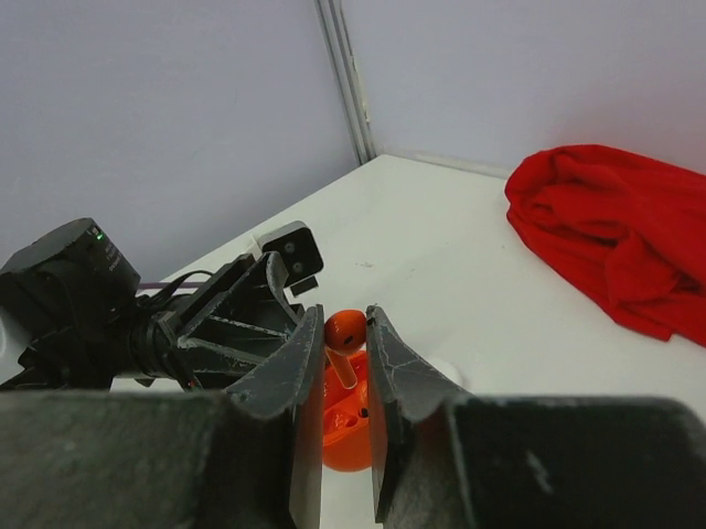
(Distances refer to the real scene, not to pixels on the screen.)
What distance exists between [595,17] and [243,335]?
48.6 centimetres

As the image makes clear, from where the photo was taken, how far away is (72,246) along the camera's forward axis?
259 millimetres

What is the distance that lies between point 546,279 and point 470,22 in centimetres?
35.4

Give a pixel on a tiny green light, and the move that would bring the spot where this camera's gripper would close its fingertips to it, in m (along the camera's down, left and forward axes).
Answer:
(97,234), offset (-0.037, 0.163, 0.126)

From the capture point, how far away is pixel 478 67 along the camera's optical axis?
1.943 ft

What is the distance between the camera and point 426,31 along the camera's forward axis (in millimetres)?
625

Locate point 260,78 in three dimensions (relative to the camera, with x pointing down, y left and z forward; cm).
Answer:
(-31.6, 15.5, 72.2)

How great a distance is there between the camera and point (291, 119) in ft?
2.558

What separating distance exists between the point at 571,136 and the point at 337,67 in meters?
0.441

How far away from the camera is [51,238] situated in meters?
0.280

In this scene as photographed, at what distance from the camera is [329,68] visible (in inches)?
31.00

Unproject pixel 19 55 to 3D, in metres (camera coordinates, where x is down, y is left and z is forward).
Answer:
(-0.264, 0.419, 0.536)

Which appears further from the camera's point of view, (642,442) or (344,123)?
(344,123)

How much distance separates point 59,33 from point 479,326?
0.633 metres

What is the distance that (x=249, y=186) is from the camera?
2.547ft

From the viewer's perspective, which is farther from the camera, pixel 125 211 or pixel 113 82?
pixel 125 211

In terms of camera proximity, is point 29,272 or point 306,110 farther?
point 306,110

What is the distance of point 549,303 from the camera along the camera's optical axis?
43.3 centimetres
